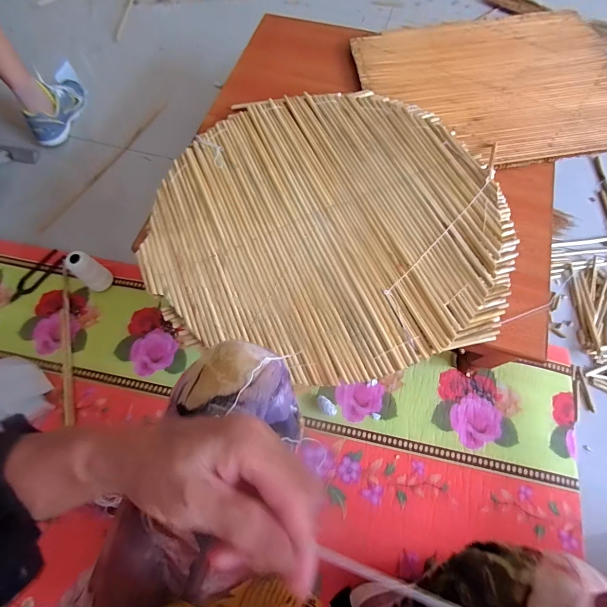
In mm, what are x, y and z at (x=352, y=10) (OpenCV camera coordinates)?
(167, -994, 1167)

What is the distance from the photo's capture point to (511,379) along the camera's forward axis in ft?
2.322

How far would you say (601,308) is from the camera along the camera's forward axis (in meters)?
0.766

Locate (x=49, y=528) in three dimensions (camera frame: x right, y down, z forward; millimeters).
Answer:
(-455, 404, 617)

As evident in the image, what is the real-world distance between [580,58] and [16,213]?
1346mm

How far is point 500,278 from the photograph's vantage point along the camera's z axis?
0.539m

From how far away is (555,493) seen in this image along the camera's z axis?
0.634 m

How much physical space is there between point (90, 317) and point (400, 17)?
1.322 metres

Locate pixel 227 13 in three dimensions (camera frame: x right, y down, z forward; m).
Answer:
(-0.258, -0.987, 1.172)

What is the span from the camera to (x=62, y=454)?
210 millimetres

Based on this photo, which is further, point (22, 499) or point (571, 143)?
point (571, 143)

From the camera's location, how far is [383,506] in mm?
636

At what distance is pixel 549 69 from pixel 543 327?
1.874ft

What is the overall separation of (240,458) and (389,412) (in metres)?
0.562

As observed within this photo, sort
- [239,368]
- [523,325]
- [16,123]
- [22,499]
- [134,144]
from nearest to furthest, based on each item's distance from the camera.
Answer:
[22,499] → [239,368] → [523,325] → [134,144] → [16,123]

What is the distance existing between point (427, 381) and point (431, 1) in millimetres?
1255

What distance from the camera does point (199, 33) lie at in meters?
1.168

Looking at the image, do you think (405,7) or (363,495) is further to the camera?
(405,7)

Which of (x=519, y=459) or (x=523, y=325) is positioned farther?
(x=519, y=459)

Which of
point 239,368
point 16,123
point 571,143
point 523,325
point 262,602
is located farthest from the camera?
point 16,123

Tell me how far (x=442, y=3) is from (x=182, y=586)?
5.246ft

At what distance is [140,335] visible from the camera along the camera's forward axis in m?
0.752

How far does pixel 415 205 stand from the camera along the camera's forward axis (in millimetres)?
571
